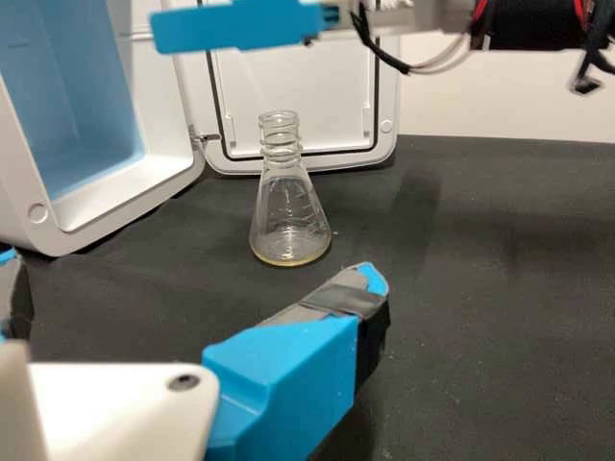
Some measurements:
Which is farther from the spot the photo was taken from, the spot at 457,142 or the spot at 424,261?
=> the spot at 457,142
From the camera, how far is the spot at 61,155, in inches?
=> 26.4 in
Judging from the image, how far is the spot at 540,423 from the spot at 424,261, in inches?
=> 6.8 in
